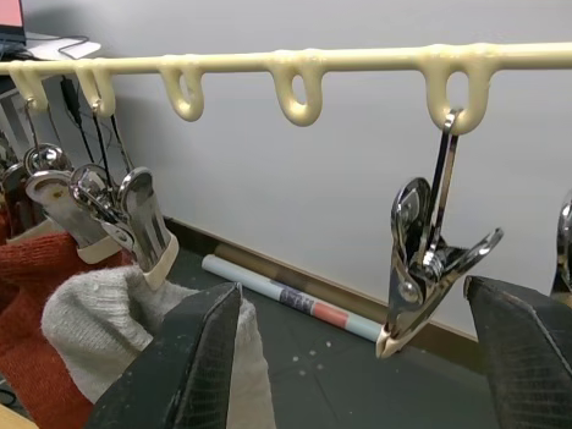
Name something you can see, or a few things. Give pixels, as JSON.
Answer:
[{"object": "empty metal clip", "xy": [430, 265]}]

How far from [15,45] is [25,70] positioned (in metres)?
1.11

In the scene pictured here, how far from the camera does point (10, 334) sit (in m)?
0.23

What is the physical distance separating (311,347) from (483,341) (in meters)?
1.05

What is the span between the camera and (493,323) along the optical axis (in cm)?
9.3

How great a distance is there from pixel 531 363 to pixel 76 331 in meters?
0.16

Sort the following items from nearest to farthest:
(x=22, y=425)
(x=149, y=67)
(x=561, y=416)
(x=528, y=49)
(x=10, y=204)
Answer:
(x=561, y=416) → (x=528, y=49) → (x=149, y=67) → (x=10, y=204) → (x=22, y=425)

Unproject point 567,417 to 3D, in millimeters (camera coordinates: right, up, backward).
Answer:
(39, -28, -62)

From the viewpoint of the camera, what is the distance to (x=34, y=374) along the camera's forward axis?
8.97 inches

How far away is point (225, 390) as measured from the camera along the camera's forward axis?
0.09m

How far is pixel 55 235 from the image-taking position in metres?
0.20

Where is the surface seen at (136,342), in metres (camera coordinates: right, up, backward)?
(-0.054, -0.047, -0.173)

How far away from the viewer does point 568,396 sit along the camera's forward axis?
6.2 centimetres

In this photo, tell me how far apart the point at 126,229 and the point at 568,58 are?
0.471 ft

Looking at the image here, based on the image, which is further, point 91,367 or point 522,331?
point 91,367

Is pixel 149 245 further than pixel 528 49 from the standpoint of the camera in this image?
Yes

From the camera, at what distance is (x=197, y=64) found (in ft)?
0.47

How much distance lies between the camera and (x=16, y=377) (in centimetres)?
22.9
